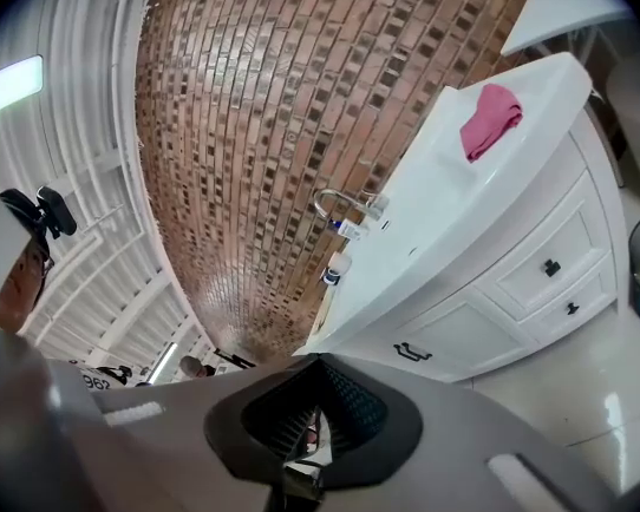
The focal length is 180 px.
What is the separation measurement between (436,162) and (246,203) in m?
0.953

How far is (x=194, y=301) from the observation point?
258.9 cm

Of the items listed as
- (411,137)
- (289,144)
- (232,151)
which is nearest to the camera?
(411,137)

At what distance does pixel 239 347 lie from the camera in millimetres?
3562

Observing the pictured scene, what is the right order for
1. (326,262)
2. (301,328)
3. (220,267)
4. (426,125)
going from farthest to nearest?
(301,328)
(220,267)
(326,262)
(426,125)

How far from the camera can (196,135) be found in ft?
2.608

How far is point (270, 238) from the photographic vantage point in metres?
1.113

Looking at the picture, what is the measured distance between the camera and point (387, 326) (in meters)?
0.465

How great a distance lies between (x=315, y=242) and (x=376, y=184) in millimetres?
459

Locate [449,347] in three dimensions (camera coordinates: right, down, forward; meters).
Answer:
(0.407, 0.282, 0.443)

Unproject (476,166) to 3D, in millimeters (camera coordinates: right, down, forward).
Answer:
(272, -161, 236)

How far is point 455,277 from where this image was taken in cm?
30.2

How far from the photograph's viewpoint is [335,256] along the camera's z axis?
3.000 ft

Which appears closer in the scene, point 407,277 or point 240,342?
point 407,277

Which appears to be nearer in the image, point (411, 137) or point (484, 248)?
point (484, 248)

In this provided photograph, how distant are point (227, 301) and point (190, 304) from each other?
1.555 meters

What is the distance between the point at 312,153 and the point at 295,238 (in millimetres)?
487

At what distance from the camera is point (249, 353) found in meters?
3.576

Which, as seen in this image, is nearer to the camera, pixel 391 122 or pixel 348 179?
pixel 391 122

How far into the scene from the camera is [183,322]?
11.862 ft

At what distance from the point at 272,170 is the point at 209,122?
0.456m

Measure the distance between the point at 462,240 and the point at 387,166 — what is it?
55.5cm

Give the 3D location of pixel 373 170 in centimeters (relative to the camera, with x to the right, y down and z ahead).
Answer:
(22.0, -35.6, 68.6)
